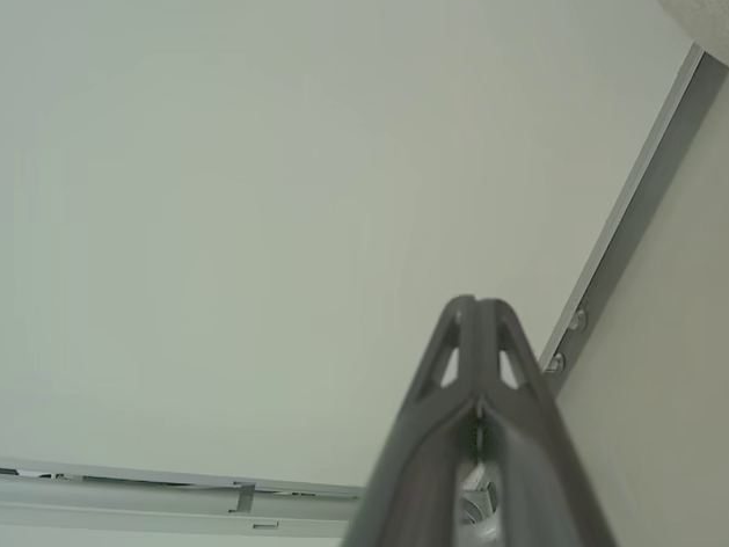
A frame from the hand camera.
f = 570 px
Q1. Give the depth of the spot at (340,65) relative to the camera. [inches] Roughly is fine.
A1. Around 27 inches.

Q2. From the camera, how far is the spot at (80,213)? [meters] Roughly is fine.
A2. Around 0.76 meters.

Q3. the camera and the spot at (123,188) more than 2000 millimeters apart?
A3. No.

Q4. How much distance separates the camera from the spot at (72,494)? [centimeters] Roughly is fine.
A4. Around 92 centimeters.

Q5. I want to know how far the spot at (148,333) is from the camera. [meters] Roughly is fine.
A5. Around 0.85 meters.

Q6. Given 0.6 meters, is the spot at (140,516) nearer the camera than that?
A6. No.

